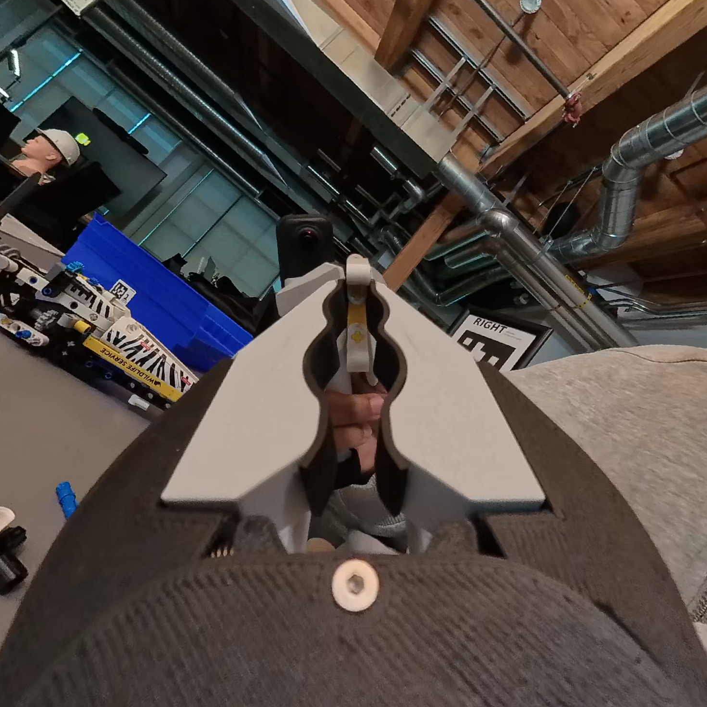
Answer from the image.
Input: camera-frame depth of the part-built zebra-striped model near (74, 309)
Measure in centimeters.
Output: 29.2 cm
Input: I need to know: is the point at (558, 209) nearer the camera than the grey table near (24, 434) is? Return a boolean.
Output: false
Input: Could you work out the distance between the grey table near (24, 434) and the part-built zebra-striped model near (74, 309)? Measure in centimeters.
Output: 12.6 cm
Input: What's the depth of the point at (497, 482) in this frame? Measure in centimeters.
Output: 6.9 cm
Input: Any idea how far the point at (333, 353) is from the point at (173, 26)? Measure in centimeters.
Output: 620.7 cm
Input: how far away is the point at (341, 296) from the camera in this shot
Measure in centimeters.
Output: 12.6 cm
